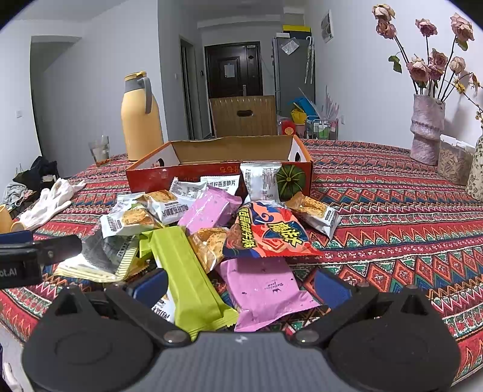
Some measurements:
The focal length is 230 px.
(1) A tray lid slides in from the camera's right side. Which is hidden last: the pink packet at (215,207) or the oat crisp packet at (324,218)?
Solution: the pink packet
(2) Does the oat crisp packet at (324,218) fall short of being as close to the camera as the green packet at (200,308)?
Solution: yes
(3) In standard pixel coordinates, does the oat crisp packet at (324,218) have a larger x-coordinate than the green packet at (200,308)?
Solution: yes
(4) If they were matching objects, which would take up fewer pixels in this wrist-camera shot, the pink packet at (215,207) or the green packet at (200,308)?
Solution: the pink packet
